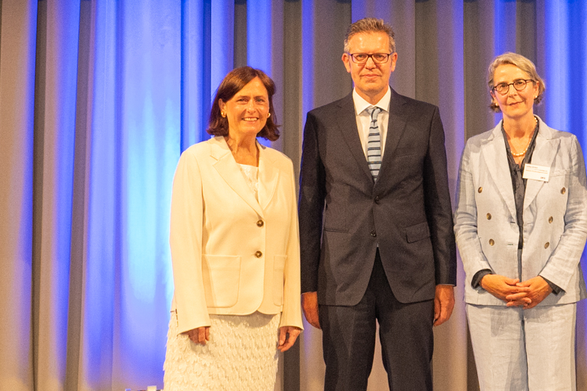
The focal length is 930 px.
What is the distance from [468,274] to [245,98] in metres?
0.87

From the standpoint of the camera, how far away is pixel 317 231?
308cm

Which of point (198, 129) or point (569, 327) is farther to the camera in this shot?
point (198, 129)

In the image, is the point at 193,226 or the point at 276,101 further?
the point at 276,101

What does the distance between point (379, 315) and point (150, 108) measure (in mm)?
2626

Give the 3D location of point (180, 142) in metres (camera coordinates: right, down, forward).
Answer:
(-0.59, -0.28, 5.20)

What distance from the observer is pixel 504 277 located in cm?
276

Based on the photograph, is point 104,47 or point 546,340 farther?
point 104,47

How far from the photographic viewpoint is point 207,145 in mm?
2931

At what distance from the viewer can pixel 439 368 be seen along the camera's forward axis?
4811mm

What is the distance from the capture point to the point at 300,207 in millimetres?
3103

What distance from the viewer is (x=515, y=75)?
9.19 feet

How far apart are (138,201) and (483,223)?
277cm

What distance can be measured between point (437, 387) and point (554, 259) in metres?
2.22

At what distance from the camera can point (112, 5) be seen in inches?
210

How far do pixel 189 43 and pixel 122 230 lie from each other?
108 centimetres

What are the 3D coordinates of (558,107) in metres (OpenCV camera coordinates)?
(1.45, -0.49, 5.02)

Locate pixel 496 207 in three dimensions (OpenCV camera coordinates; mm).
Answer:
(625, 33, 2824)

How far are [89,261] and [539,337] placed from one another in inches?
118

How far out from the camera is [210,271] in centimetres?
283

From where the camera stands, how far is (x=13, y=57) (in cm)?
523
